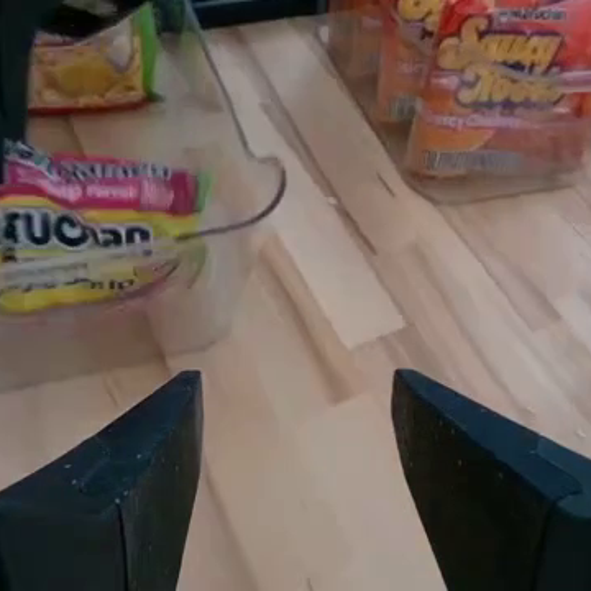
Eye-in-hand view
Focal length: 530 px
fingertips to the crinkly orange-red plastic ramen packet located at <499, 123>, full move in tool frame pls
right: 148 mm / up: 42 mm / forward: 264 mm
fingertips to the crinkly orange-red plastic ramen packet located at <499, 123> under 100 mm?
no
